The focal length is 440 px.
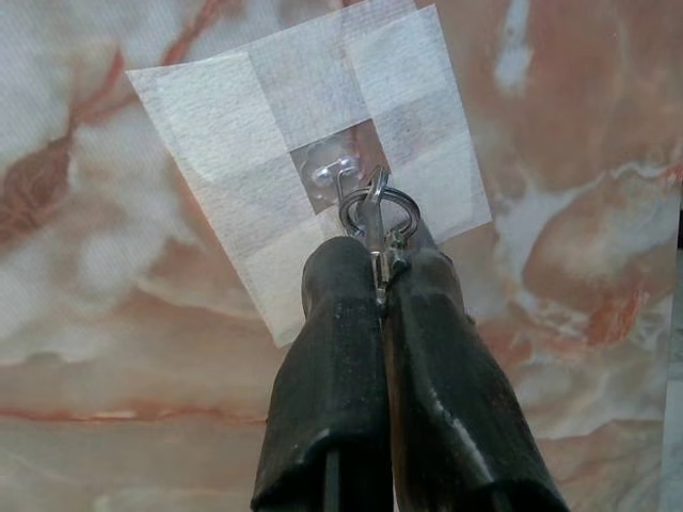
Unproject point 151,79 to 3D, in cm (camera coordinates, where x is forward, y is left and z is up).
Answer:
(11.5, 5.4, 4.8)

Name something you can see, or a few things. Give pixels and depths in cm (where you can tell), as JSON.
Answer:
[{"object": "small hook", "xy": [338, 171], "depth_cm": 13.8}, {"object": "metal ring", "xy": [376, 206]}]

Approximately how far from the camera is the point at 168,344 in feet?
0.48

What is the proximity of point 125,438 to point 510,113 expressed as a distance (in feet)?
0.60

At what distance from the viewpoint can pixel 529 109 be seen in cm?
15.3

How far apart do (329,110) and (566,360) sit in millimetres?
171

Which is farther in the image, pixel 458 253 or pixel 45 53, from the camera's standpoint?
pixel 458 253

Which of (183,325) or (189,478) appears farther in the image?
(189,478)

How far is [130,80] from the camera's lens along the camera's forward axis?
114 mm

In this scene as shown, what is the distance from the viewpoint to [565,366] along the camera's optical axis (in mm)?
216

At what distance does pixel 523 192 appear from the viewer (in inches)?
6.54

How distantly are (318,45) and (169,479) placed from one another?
169 millimetres

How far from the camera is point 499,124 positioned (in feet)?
0.50

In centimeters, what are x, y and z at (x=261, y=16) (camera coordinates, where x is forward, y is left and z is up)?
(11.7, 2.4, 6.6)

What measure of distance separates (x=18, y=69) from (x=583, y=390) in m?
0.27

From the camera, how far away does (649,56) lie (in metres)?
0.16

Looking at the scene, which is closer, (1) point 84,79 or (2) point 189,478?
(1) point 84,79

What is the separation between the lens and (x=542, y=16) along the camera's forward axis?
0.14 metres
